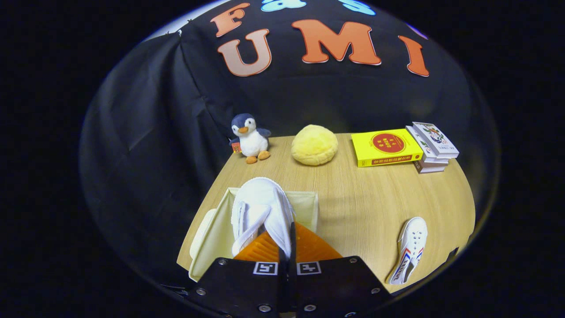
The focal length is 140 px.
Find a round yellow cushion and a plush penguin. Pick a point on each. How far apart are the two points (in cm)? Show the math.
Round yellow cushion: pixel (314, 145), depth ≈ 46.4 cm
Plush penguin: pixel (249, 138), depth ≈ 56.3 cm
Gap in the image plane ≈ 24.6 cm
Depth gap = 56.3 - 46.4 = 9.9 cm
Distance = √(gap in the image plane² + depth gap²) = √(24.6² + 9.9²) = 26.5 cm
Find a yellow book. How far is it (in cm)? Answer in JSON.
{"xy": [386, 147], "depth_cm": 44.5}
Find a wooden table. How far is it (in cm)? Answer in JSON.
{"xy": [362, 198], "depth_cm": 37.9}
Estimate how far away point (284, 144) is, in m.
0.672
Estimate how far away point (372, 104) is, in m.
0.563
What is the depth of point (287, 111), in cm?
75.2
